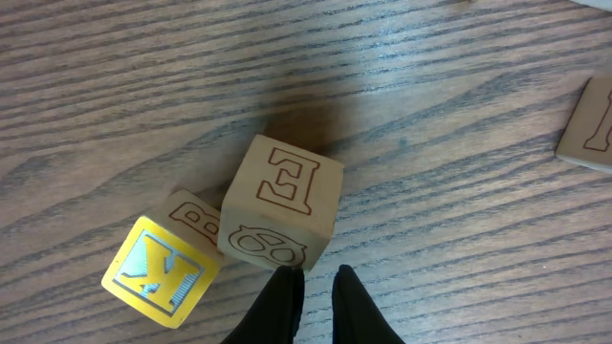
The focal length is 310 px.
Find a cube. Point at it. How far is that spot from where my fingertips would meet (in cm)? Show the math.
Where the fingertips would meet: at (303, 282), depth: about 9.5 cm
Cube: at (163, 271), depth: about 9.7 cm
Forward = object depth - fingertip depth = 9.7 - 9.5 = 0.2 cm
Right of the fingertips: about -4.4 cm
Down from the fingertips: about -0.3 cm
Total distance = sqrt(forward^2 + right^2 + down^2) = sqrt(0.2^2 + (-4.4)^2 + (-0.3)^2) = 4.4 cm
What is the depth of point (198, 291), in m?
0.10
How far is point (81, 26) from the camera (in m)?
0.11
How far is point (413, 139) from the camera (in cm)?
11.5
